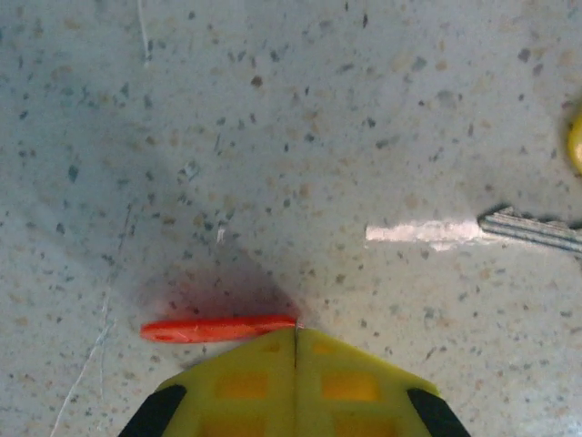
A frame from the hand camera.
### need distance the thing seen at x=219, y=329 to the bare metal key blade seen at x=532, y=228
9.2 cm

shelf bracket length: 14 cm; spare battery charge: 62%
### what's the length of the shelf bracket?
the shelf bracket is 14 cm long.

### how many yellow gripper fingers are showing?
two of them

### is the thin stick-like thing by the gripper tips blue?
no, it's red

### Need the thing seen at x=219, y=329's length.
5.1 cm

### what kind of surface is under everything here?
it's a pale grey speckled surface with some scratches.

